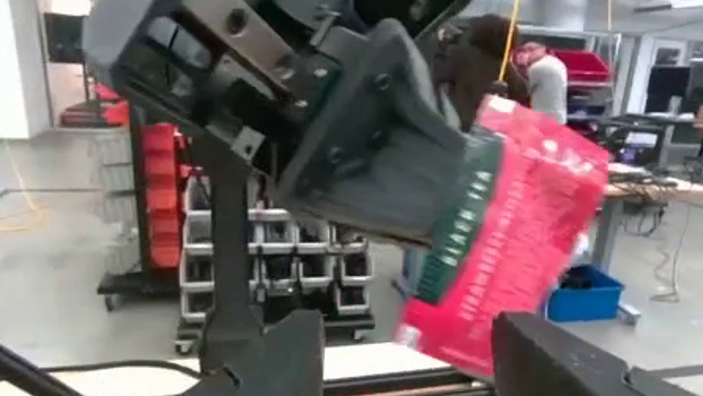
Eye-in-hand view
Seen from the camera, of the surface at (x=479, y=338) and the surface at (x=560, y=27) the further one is the surface at (x=560, y=27).
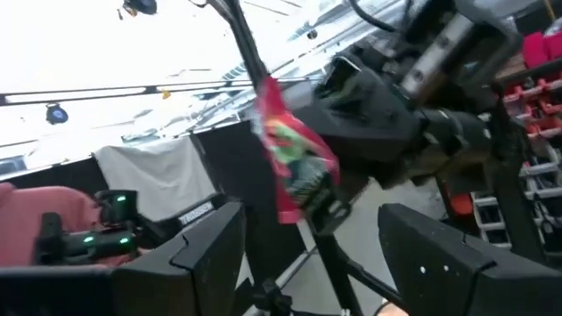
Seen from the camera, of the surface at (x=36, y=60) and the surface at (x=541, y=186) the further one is the surface at (x=36, y=60).
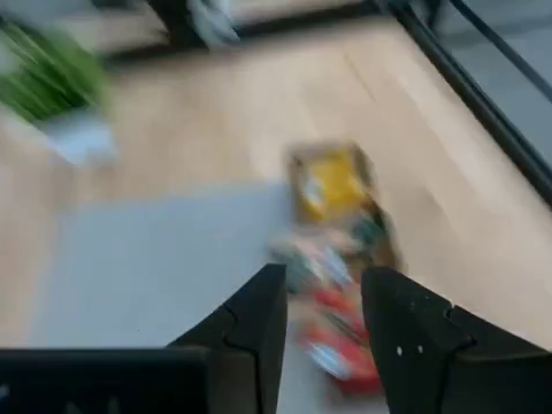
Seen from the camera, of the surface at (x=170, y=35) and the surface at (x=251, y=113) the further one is the surface at (x=170, y=35).
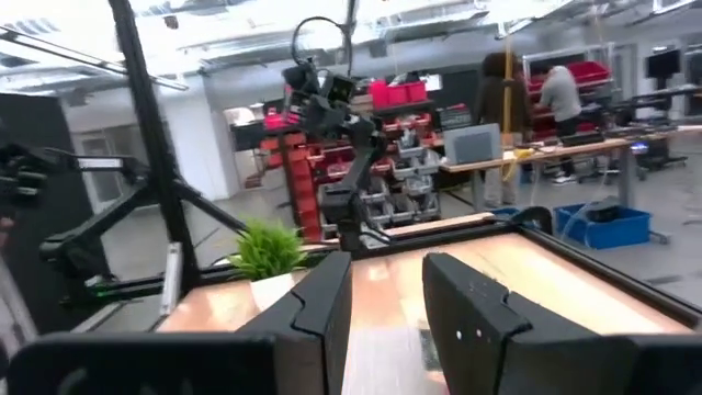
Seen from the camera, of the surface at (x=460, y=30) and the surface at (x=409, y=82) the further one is the surface at (x=460, y=30).
